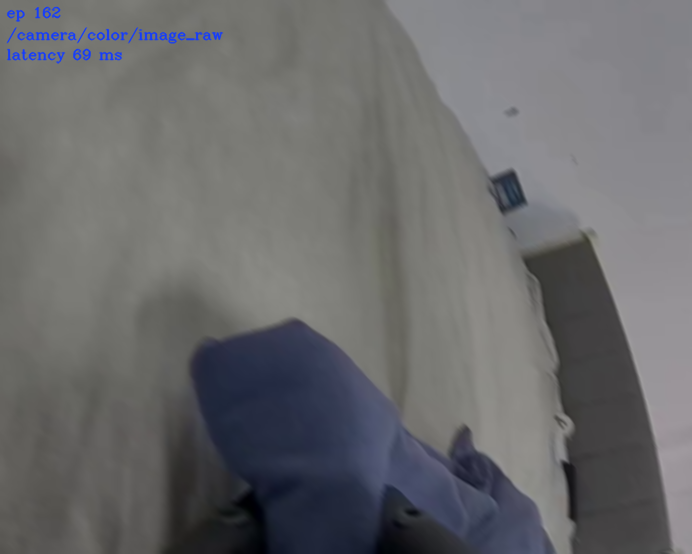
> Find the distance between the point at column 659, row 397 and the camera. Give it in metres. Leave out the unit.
2.61
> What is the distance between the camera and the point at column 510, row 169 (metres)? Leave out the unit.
1.39
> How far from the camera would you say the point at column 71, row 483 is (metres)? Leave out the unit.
0.10
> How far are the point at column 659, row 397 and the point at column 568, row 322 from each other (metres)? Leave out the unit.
2.23
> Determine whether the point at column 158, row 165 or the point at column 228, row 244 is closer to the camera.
point at column 158, row 165
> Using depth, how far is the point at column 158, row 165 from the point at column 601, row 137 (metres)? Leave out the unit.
1.50
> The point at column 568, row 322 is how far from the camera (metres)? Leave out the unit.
1.30
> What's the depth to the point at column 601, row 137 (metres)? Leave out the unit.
1.25
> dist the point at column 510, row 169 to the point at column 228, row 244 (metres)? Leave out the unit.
1.39
